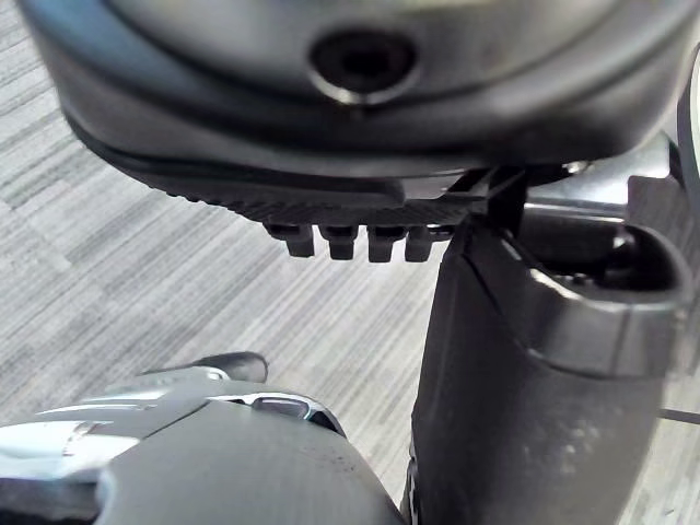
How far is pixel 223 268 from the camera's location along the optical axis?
1.787 feet

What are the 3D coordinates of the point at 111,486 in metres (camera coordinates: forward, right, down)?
(0.093, -0.073, 0.059)

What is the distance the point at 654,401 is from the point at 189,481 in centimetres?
10.6

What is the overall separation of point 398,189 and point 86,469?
13.9 cm

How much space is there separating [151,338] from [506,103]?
23.12 inches

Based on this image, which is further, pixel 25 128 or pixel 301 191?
pixel 25 128

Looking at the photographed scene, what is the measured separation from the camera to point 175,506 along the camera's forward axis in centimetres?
7.6

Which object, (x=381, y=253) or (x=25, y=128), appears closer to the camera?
(x=381, y=253)

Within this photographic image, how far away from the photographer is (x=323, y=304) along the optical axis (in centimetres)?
59.1

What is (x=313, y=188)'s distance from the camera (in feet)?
0.198

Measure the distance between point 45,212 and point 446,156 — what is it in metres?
0.659

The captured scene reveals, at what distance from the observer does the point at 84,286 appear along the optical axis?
19.19 inches

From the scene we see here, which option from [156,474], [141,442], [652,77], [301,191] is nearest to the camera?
[652,77]

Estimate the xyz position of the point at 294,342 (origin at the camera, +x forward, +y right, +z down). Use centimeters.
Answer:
(56.8, -12.1, 10.9)

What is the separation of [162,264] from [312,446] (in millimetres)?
511

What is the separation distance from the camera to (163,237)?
20.62 inches

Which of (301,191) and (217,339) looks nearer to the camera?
(301,191)

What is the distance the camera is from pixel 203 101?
0.045 meters

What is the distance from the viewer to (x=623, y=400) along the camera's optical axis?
0.044m

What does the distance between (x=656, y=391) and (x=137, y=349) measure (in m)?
0.602

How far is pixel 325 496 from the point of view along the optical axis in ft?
0.276

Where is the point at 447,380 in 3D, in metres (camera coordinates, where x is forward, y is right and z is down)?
(0.059, 0.015, 0.018)

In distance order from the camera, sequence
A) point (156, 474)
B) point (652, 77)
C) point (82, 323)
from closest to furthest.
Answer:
1. point (652, 77)
2. point (156, 474)
3. point (82, 323)
